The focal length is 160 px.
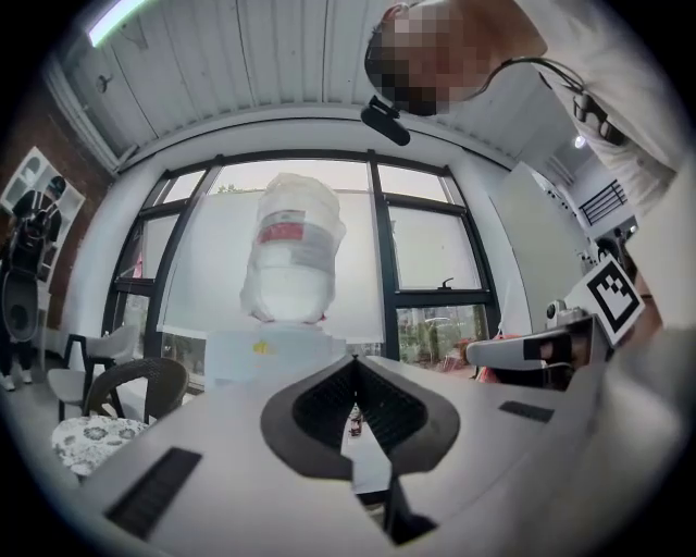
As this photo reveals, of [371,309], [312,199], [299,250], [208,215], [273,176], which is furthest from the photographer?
[273,176]

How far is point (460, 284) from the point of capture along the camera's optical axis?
1112 millimetres

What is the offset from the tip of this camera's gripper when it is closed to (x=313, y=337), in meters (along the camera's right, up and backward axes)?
(-0.079, -0.063, -0.184)

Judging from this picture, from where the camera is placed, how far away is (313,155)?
1429 mm

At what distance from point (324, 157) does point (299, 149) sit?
28.9 cm

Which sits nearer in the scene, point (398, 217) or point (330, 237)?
point (330, 237)

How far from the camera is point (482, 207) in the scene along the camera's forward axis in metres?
1.172

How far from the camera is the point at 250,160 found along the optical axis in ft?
4.474

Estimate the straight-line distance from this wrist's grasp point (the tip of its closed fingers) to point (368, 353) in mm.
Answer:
905

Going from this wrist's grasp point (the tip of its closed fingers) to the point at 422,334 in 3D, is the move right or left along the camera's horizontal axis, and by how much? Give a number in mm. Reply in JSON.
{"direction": "right", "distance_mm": 471}

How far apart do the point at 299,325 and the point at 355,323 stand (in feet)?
2.292

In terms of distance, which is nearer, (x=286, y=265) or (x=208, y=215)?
(x=286, y=265)

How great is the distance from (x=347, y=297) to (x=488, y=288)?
3.713 ft

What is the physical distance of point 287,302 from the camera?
1.170ft

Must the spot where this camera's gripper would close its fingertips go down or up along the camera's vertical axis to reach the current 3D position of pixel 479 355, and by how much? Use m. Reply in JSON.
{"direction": "down", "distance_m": 0.025}

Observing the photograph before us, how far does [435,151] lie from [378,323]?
1845mm

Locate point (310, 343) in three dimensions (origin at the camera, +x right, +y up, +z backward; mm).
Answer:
(-76, -126, -289)

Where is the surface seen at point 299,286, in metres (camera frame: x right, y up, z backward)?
(-0.121, -0.025, -0.373)

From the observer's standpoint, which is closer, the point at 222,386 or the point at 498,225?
the point at 222,386

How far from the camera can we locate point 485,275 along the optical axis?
1.131m

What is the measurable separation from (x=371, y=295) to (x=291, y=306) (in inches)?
28.64

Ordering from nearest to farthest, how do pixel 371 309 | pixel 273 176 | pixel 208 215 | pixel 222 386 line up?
pixel 222 386, pixel 371 309, pixel 208 215, pixel 273 176

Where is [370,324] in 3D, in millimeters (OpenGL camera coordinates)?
(116, -298, -975)

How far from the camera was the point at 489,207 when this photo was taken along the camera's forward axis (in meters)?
1.087

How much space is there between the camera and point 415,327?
102.9 cm

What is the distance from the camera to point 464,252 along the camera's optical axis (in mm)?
1214

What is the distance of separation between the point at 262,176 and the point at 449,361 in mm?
2235
